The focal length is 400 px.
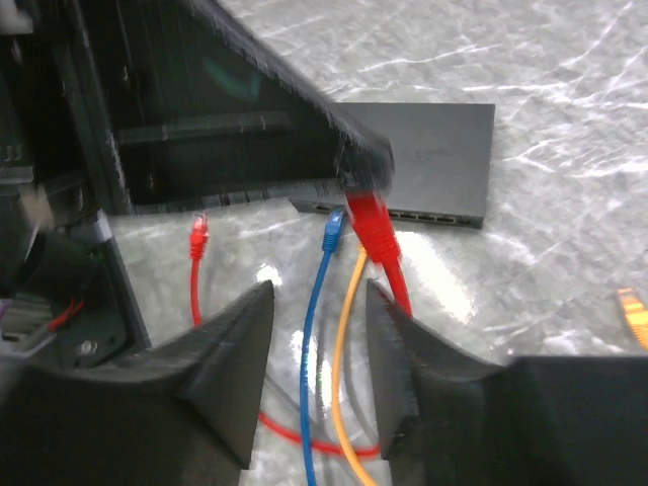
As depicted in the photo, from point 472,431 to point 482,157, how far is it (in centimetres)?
29.6

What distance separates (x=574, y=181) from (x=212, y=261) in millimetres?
314

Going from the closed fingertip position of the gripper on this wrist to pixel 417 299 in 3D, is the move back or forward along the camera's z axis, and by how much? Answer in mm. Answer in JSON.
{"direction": "forward", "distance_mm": 161}

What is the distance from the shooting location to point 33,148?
10.0cm

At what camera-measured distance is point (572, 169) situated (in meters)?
0.310

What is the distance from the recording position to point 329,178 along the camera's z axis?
127 mm

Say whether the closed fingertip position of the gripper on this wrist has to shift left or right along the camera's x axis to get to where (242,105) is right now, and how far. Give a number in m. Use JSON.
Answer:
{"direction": "left", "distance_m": 0.021}

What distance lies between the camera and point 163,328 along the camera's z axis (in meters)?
0.361

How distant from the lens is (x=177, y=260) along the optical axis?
381 mm

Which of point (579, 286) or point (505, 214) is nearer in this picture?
point (579, 286)

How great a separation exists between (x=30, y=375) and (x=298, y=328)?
0.982 feet

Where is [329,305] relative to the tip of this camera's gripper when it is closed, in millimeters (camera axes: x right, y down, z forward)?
(4, 34, 178)

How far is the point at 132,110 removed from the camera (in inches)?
4.48

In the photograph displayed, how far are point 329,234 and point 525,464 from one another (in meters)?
0.297

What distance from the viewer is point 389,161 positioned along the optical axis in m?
0.128

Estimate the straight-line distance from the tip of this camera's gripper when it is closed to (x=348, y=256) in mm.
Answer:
188

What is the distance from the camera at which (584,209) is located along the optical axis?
29.8 cm

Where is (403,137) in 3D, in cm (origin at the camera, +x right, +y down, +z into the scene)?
(6.0, -8.6, 33.0)

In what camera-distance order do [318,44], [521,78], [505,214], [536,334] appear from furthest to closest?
[318,44]
[521,78]
[505,214]
[536,334]

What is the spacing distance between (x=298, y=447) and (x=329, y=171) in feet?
0.813

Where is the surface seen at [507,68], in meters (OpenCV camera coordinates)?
(0.158, -0.154, 0.354)

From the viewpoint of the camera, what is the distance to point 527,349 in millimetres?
278

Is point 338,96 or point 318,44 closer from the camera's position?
point 338,96

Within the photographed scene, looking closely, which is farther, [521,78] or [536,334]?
[521,78]

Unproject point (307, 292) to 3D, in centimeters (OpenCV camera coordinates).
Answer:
(-2.0, 4.3, 33.6)

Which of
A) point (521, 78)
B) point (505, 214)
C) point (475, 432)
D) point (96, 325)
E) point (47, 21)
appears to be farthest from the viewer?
point (96, 325)

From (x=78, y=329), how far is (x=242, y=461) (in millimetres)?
355
